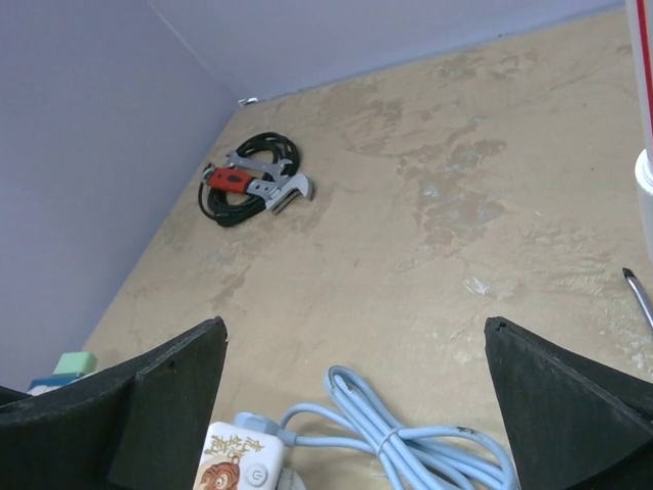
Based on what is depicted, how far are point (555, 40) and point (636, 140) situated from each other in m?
0.19

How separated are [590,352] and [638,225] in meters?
0.11

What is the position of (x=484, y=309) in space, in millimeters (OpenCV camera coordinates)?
(129, 53, 352)

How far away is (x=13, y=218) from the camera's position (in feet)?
2.22

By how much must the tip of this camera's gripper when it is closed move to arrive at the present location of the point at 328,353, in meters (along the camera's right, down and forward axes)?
(-0.008, 0.075, 0.276)

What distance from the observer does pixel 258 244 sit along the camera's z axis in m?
0.60

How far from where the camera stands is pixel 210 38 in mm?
827

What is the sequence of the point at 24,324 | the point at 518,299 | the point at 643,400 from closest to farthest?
the point at 643,400 → the point at 518,299 → the point at 24,324

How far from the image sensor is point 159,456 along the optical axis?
4.00 inches

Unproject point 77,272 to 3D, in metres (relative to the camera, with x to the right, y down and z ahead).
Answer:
(-0.397, 0.043, 0.736)

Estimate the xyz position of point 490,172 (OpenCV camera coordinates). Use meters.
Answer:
(0.162, -0.072, 0.428)

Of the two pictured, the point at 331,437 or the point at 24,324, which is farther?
the point at 24,324

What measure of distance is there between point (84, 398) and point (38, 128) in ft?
2.48

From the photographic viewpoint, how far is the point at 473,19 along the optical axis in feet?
1.88

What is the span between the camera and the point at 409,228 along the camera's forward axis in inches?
17.76

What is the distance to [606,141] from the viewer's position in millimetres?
369

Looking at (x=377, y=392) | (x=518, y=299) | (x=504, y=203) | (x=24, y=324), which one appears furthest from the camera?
(x=24, y=324)

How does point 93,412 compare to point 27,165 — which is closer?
point 93,412

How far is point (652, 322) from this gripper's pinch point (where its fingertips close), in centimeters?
23.7

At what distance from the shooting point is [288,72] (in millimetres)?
818

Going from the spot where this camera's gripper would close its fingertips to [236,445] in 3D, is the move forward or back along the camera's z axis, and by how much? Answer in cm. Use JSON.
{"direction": "forward", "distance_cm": 14.7}

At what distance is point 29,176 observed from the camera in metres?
0.69

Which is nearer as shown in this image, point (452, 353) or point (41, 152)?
point (452, 353)

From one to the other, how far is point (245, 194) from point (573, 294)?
480mm

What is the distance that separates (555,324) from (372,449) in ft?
0.53

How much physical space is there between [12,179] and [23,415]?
0.74 meters

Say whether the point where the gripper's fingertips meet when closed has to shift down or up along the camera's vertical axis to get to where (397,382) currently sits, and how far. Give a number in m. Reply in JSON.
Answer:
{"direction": "down", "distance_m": 0.086}
